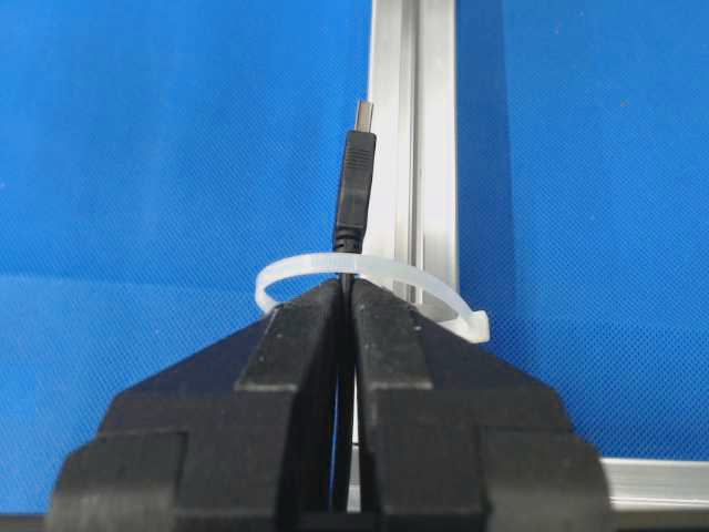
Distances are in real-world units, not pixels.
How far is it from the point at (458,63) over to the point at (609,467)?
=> approx. 16.7 centimeters
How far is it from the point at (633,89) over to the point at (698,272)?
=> approx. 7.9 centimeters
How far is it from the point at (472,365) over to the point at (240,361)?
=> approx. 2.9 centimeters
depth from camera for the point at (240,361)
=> approx. 9.2 centimeters
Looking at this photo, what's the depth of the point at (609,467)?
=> approx. 19.0 centimeters
